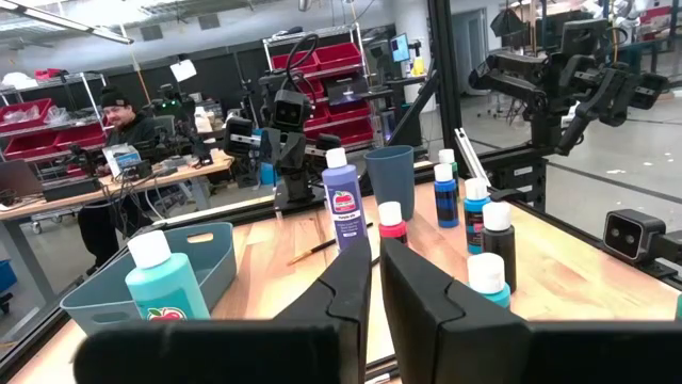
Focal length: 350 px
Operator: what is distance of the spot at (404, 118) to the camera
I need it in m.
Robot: 0.746 meters.
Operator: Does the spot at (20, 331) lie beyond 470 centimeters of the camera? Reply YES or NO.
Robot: NO.
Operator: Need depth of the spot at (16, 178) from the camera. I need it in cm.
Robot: 214.6 centimeters.
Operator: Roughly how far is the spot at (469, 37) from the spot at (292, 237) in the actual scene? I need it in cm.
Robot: 479.8 centimeters.
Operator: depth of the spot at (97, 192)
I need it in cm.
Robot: 191.1 centimeters.
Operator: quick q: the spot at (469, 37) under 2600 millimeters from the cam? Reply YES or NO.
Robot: NO.
